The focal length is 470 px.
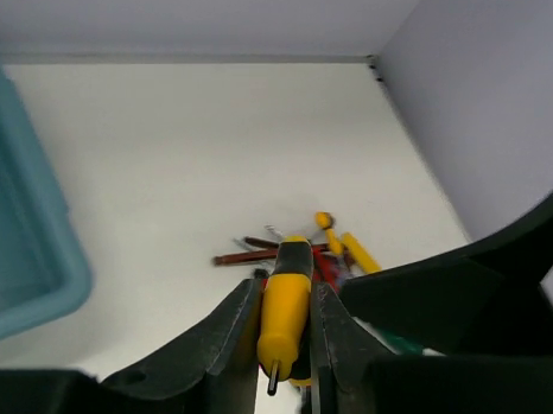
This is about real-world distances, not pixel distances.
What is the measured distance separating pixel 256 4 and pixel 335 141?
0.22 m

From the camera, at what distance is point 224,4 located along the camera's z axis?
618mm

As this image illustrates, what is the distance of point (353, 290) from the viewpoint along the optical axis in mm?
207

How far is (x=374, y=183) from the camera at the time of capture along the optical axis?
0.69 metres

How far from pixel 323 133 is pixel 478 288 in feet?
1.73

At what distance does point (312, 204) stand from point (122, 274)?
0.865 feet

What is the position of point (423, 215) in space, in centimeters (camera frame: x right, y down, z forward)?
(22.7, 1.3, 70.7)

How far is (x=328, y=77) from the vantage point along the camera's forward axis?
77.1cm

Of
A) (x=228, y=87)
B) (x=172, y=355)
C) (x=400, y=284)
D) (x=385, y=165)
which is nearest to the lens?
(x=172, y=355)

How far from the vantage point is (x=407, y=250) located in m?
0.66

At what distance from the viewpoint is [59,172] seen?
0.50 m

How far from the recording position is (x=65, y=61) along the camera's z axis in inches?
22.48

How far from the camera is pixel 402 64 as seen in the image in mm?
835

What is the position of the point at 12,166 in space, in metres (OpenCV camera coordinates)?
(-0.221, -0.033, 0.402)

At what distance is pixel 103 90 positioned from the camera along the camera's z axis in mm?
572

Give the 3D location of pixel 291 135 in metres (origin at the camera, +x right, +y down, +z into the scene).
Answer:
(0.022, -0.100, 0.669)

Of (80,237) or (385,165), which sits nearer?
(80,237)

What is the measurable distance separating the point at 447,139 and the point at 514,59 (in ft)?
0.52

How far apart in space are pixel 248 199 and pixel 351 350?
0.50 metres

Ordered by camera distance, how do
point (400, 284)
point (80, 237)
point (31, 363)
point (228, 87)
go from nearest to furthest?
point (400, 284) < point (31, 363) < point (80, 237) < point (228, 87)

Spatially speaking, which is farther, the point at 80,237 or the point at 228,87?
the point at 228,87

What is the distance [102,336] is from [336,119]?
46.8 cm
